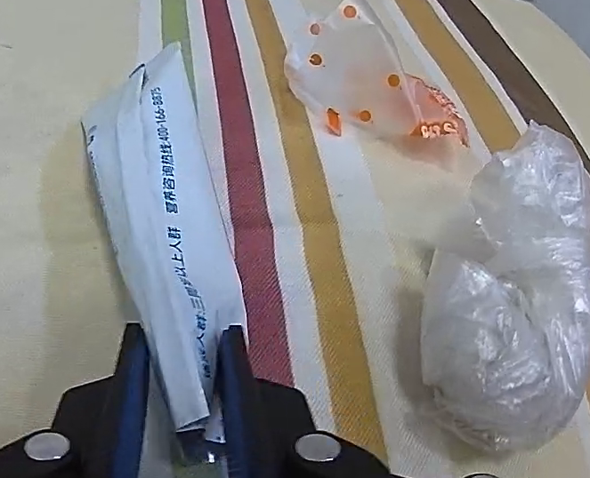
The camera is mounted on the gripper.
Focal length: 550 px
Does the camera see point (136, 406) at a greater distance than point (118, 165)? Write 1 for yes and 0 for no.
0
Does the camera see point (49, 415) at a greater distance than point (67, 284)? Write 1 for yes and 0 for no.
0
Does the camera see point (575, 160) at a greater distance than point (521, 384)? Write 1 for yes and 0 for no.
1
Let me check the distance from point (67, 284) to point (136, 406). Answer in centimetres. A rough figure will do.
about 6 centimeters
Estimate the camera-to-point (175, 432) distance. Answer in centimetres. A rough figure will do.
about 12 centimeters
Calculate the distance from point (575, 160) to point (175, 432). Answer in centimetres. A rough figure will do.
about 12 centimeters
